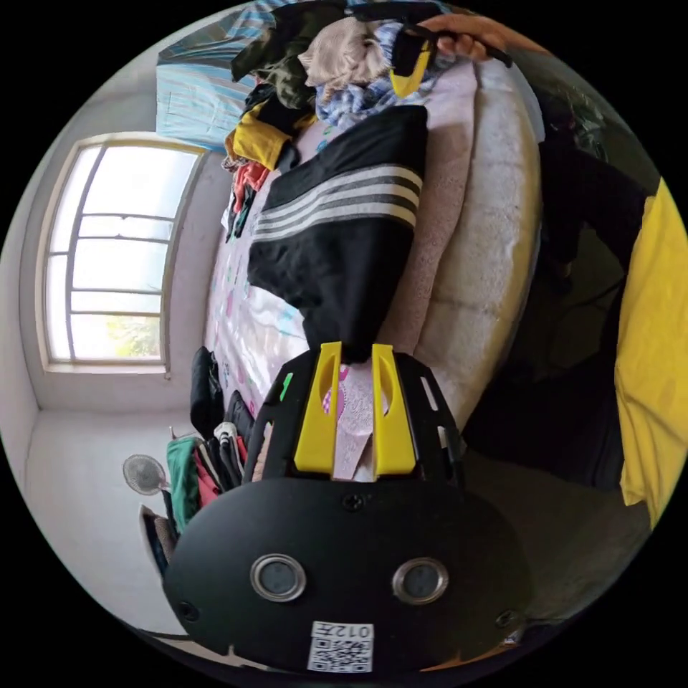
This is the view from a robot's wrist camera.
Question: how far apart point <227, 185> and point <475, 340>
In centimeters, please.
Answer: 207.2 cm

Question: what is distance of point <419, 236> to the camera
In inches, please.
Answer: 6.3 in

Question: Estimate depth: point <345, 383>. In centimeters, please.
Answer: 23.3 cm

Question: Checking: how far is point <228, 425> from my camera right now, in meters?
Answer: 0.523 m

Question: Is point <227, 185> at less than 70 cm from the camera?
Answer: no

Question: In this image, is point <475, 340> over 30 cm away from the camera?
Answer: no

